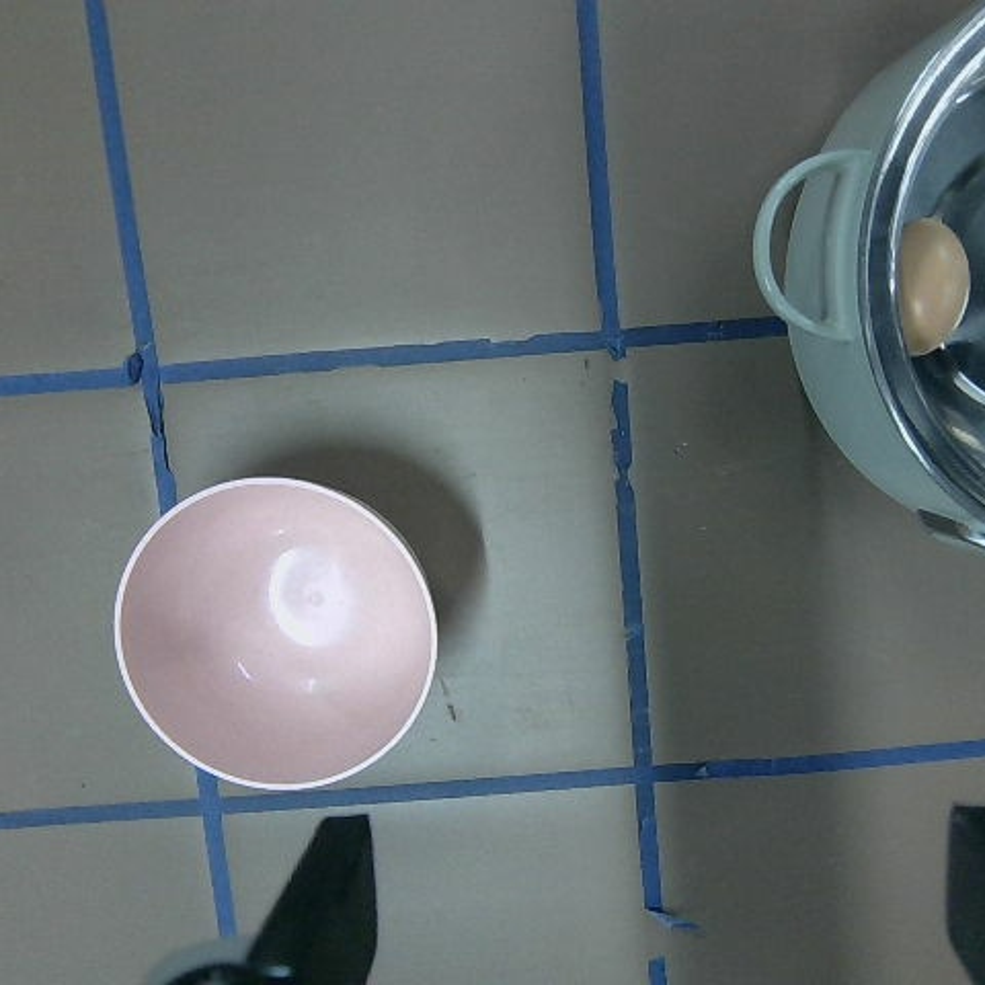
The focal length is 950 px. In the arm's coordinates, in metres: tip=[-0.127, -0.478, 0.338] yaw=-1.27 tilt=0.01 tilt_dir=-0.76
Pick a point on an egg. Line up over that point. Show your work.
Egg: pixel (932, 257)
Going straight down, the gripper lands at: (601, 535)
Gap right in the image ≈ 0.142 m
Gap up in the image ≈ 0.129 m
Image right, in the arm's axes = (cos(yaw), sin(yaw)) = (cos(-1.27), sin(-1.27)) = (0.296, -0.955)
Image up, in the arm's axes = (-sin(yaw), cos(yaw)) = (0.955, 0.296)
Move = gap right * image right + gap up * image up = 0.142 * (0.296, -0.955) + 0.129 * (0.955, 0.296) = (0.165, -0.097) m
Target = tip + move = (-0.127, -0.478) + (0.165, -0.097) = (0.038, -0.575) m
Distance to move = sqrt(0.165^2 + (-0.097)^2) = 0.191 m
Already lined up (within 0.02 m)? 0.191 >= 0.02, so no
